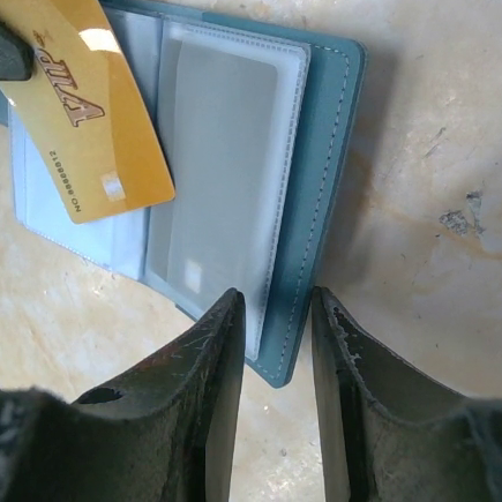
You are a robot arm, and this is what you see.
The gold-orange credit card: how far in front of the fingers, along the direction the hand points?
(1) 0.13 metres
(2) 0.06 metres
2
Left or right of the claw is the gold-orange credit card?
(1) left
(2) right
1
